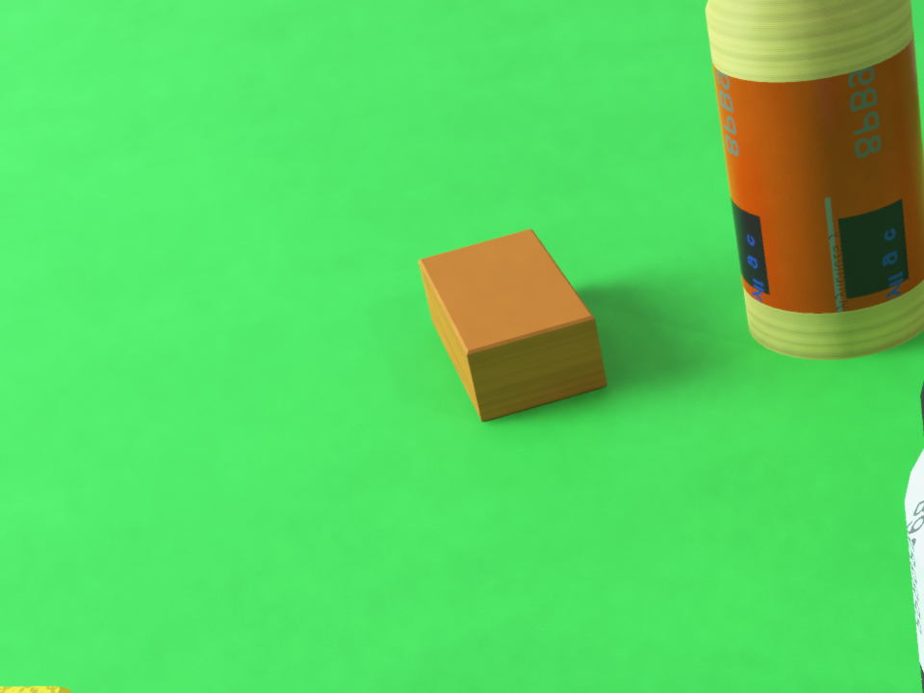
From where this photo was taken, how far away is the block at pixel (512, 324)?
Estimated at 48.9 cm.
Tell me the distance from the viewpoint to the point at (768, 166).
Estimated at 46.2 cm.
What distance is the point at (126, 462) from the camera at?
The point at (126, 462) sits about 51.2 cm away.
Give me the direct distance from the point at (803, 182) to the block at pixel (512, 324).
~9.1 cm
At what distance from the camera does the point at (846, 16) appear?
I'd estimate 43.7 cm.
For this photo, is the point at (476, 392) or the point at (886, 566) closer to the camera?
The point at (886, 566) is nearer the lens.
How distant is the point at (126, 462) from the point at (779, 162)?
The distance is about 21.0 cm.
